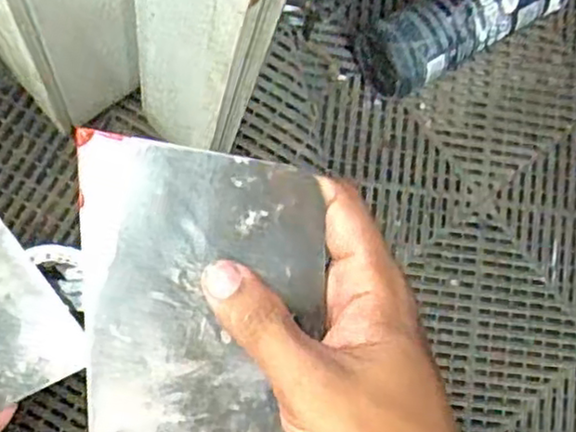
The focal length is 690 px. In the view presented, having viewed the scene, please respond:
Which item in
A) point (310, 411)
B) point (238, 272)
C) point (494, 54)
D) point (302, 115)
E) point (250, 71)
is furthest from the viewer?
point (494, 54)

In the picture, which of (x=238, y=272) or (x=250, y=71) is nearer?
(x=238, y=272)

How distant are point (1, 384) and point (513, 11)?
60.3 centimetres

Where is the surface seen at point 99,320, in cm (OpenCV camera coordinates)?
(-7.8, 4.3, 27.9)

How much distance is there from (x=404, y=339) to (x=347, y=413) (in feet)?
0.12

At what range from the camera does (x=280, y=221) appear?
0.916 feet

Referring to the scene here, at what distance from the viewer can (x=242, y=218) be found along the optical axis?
0.28 meters

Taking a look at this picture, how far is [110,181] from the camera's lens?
273 mm

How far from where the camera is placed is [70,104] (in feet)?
1.86

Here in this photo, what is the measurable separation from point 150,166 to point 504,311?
0.56 m

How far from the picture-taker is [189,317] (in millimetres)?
280

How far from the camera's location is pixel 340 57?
0.76 meters

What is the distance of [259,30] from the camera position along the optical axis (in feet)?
1.13

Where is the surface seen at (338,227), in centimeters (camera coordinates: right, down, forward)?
(2.0, 0.5, 27.8)

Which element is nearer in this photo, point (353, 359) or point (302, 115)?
point (353, 359)

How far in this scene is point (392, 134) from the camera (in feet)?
2.48

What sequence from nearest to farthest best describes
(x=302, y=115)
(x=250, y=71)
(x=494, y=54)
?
1. (x=250, y=71)
2. (x=302, y=115)
3. (x=494, y=54)

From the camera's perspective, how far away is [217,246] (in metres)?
0.28

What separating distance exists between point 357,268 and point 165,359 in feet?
0.29

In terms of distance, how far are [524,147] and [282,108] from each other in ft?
0.91

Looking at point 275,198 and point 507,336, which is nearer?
point 275,198

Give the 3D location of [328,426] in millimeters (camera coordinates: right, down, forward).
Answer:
(14, 74, 238)
